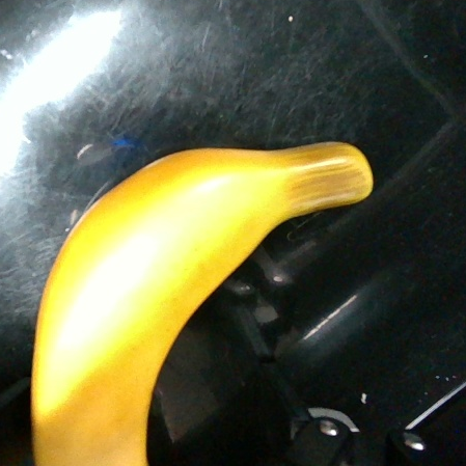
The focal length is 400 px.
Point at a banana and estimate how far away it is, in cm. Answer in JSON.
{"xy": [153, 269], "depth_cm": 9.3}
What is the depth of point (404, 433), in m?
0.10
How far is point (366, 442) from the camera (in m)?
0.11
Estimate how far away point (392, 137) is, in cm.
12.9
